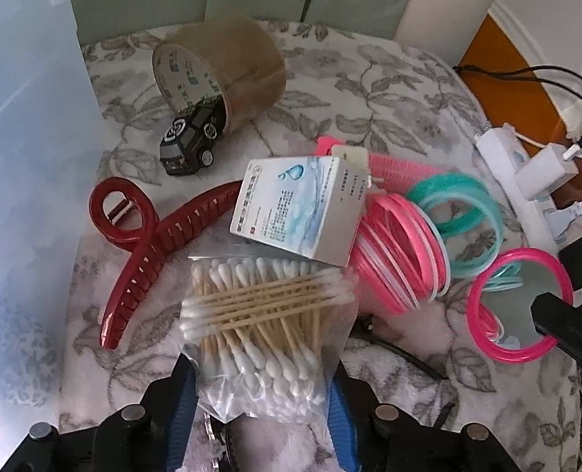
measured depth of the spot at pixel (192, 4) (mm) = 262
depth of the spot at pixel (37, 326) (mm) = 124
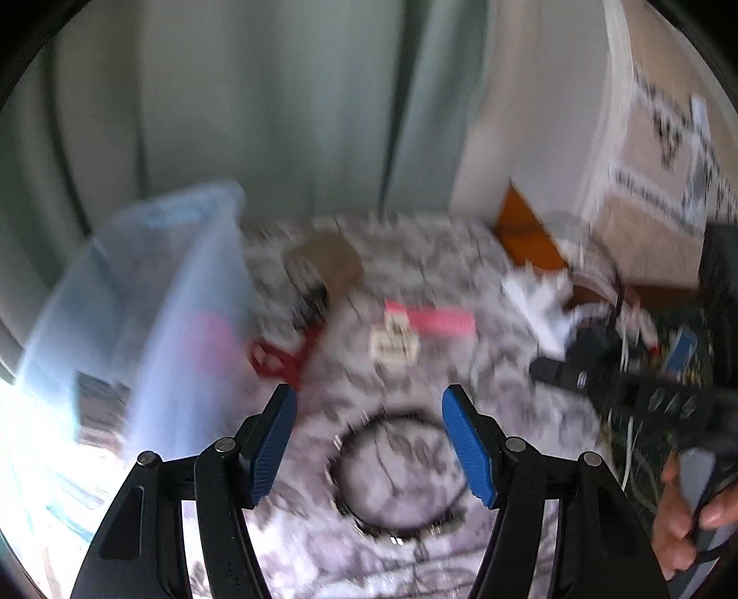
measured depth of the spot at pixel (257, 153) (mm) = 311
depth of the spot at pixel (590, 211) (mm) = 244
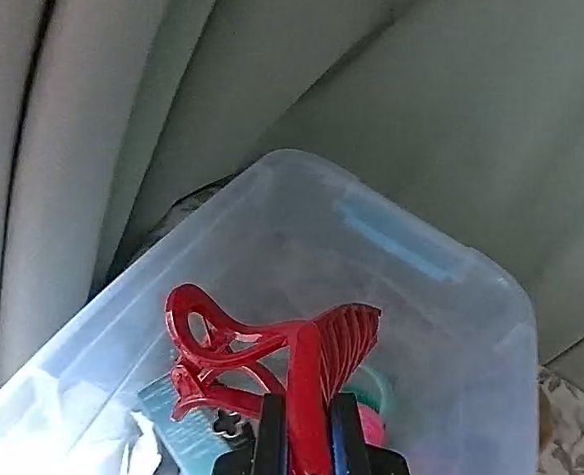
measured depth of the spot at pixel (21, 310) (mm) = 224
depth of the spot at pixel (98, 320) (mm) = 183
